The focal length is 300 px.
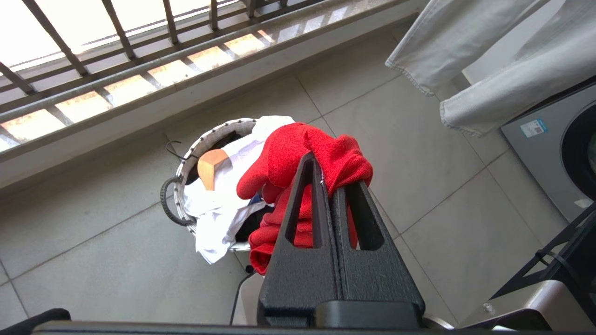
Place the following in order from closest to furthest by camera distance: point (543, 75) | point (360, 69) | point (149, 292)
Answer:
point (543, 75) → point (149, 292) → point (360, 69)

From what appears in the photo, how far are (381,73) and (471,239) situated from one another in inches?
35.22

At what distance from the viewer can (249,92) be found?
1.288 m

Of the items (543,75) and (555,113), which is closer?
(543,75)

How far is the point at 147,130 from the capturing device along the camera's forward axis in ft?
3.734

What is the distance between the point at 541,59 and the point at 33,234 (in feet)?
5.208

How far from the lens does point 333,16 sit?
3.947 ft

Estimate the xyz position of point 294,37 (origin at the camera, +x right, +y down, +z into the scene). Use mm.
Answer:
(-16, -504, 1134)

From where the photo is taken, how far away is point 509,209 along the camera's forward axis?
1.481 m

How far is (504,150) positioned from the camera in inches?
60.94

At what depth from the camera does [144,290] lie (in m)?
1.049

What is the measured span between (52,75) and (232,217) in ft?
2.072

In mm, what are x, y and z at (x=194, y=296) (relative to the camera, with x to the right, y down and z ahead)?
(-378, 454, 1092)

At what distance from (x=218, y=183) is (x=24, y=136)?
55.2 centimetres

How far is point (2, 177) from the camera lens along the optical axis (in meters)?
0.908

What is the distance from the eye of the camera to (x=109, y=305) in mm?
1007

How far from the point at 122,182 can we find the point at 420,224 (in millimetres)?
1223

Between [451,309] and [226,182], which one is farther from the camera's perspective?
[451,309]

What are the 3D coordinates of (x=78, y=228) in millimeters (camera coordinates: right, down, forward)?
(-759, 197, 1034)

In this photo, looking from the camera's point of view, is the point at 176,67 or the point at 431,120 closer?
the point at 176,67

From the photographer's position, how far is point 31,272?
0.973 metres

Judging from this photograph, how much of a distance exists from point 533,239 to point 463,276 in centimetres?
46.9

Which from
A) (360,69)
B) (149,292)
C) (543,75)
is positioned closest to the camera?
(543,75)
